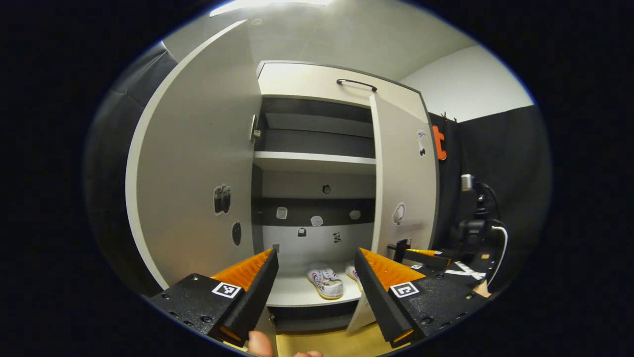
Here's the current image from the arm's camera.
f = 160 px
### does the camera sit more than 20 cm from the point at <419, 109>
yes

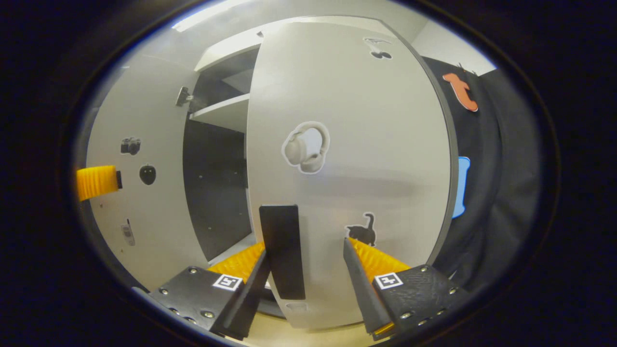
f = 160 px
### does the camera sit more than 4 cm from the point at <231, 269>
yes

